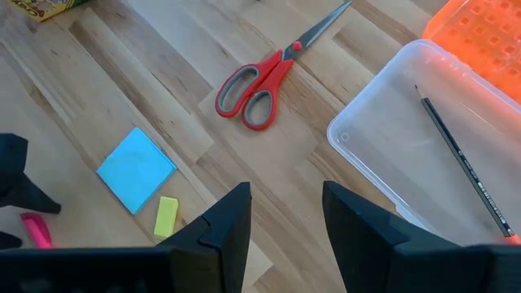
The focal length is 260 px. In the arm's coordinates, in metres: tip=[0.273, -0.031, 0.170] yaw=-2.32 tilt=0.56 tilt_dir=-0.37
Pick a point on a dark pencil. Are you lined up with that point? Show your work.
Dark pencil: pixel (440, 124)
Where the gripper would land: (314, 190)
Offset right in the picture ≈ 0.128 m
Offset up in the picture ≈ 0.066 m
Picture right, in the arm's axes = (cos(yaw), sin(yaw)) = (cos(-2.32), sin(-2.32)) = (-0.681, -0.732)
Picture up, in the arm's axes = (-sin(yaw), cos(yaw)) = (0.732, -0.681)
Move = offset right × picture right + offset up × picture up = 0.128 × (-0.681, -0.732) + 0.066 × (0.732, -0.681) = (-0.039, -0.139) m
Goal = tip + move = (0.273, -0.031) + (-0.039, -0.139) = (0.234, -0.170) m
Length of the move = √((-0.039)² + (-0.139)²) = 0.144 m
Lined up (within 0.02 m)? 0.144 ≥ 0.02, so no
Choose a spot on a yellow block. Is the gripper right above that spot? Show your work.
Yellow block: pixel (168, 204)
Where the gripper would land: (314, 190)
Offset right in the picture ≈ -0.167 m
Offset up in the picture ≈ -0.017 m
Picture right, in the arm's axes = (cos(yaw), sin(yaw)) = (cos(-2.32), sin(-2.32)) = (-0.681, -0.732)
Picture up, in the arm's axes = (-sin(yaw), cos(yaw)) = (0.732, -0.681)
Move = offset right × picture right + offset up × picture up = -0.167 × (-0.681, -0.732) + (-0.017) × (0.732, -0.681) = (0.101, 0.134) m
Goal = tip + move = (0.273, -0.031) + (0.101, 0.134) = (0.374, 0.103) m
Length of the move = √(0.101² + 0.134²) = 0.168 m
Lined up (within 0.02 m)? 0.168 ≥ 0.02, so no
